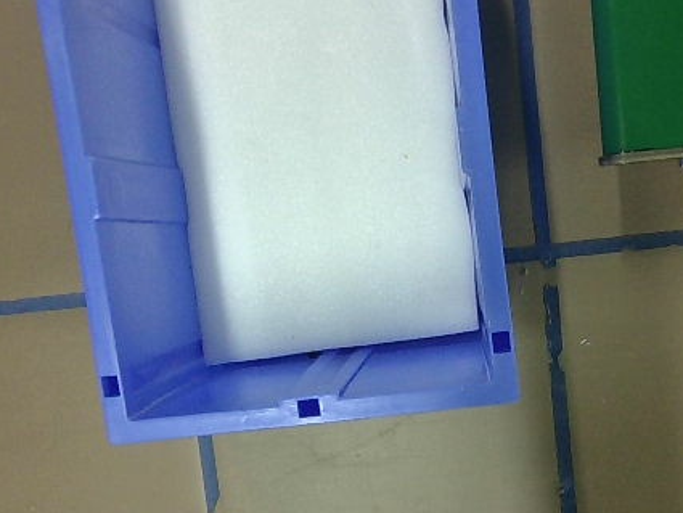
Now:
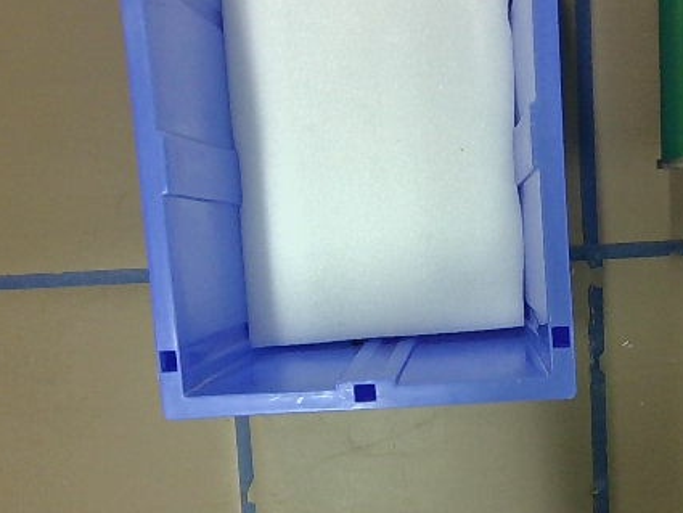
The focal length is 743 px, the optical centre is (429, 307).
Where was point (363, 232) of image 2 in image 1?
[312, 244]
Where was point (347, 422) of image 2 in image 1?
[310, 434]
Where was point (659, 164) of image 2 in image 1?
[600, 162]
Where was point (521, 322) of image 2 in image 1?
[476, 326]
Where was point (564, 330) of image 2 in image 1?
[504, 335]
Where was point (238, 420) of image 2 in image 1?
[200, 439]
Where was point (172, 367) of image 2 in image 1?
[115, 392]
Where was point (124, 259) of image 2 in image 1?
[78, 283]
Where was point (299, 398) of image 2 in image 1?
[244, 416]
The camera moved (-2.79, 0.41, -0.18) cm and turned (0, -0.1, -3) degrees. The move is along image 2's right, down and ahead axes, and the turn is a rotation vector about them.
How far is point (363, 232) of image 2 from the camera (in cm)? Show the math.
In image 1: (312, 244)
Lens distortion: small
Corrected for the turn = (312, 244) rotated by (0, 0.1, 3) degrees = (317, 238)
Shift in x = 317 - 363 = -46 px
Pixels from centre = 317 - 429 = -112 px
Depth = (focal length · move right - pixels from centre · move ahead) / shift = (743 · (-2.79) - (-112) · (-0.18)) / (-46) = (-2072.97 - 20.16) / (-46) = -2093.13 / (-46) = 45.5 cm
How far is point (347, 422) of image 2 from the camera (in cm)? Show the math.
In image 1: (310, 434)
Lens distortion: small
Corrected for the turn = (310, 434) rotated by (0, 0.1, 3) degrees = (305, 428)
Shift in x = 305 - 347 = -42 px
Pixels from centre = 305 - 429 = -124 px
Depth = (focal length · move right - pixels from centre · move ahead) / shift = (743 · (-2.79) - (-124) · (-0.18)) / (-42) = (-2072.97 - 22.32) / (-42) = -2095.29 / (-42) = 49.9 cm
